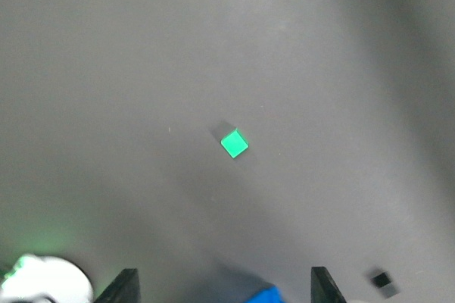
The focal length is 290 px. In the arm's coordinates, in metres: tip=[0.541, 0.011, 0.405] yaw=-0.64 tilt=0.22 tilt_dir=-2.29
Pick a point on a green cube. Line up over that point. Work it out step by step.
Green cube: pixel (235, 142)
Spot straight below the gripper: (241, 147)
Error right in the image ~ -0.012 m
Error up in the image ~ 0.008 m
Image right, in the arm's axes = (cos(yaw), sin(yaw)) = (cos(-0.64), sin(-0.64)) = (0.802, -0.597)
Image up, in the arm's axes = (-sin(yaw), cos(yaw)) = (0.597, 0.802)
Move = error right * image right + error up * image up = -0.012 * (0.802, -0.597) + 0.008 * (0.597, 0.802) = (-0.005, 0.014) m
Goal = tip + move = (0.541, 0.011) + (-0.005, 0.014) = (0.536, 0.025) m
Distance to move = sqrt((-0.005)**2 + 0.014**2) = 0.015 m
Lined up before moving (within 0.02 m)? 0.015 < 0.02, so yes
